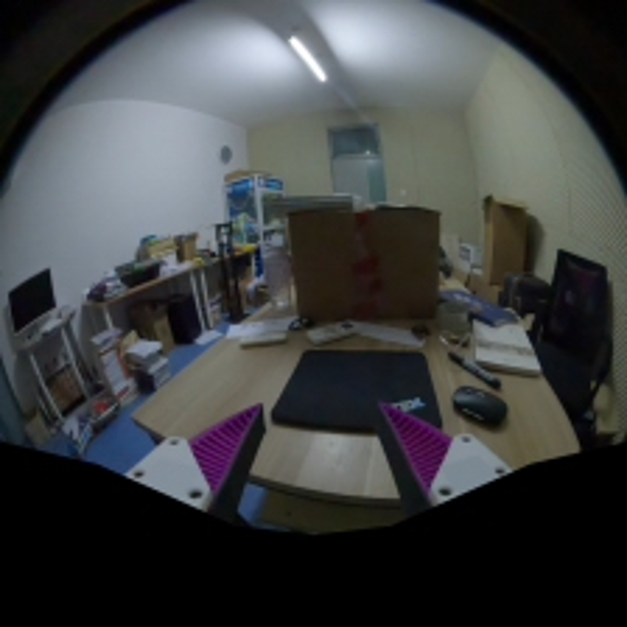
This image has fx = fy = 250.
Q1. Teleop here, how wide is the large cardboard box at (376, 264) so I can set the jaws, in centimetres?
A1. 28 centimetres

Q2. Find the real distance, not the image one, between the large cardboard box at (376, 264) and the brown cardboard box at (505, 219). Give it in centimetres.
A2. 182 centimetres

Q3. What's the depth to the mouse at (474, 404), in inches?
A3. 11 inches

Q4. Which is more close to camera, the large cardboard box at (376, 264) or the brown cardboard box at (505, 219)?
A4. the large cardboard box

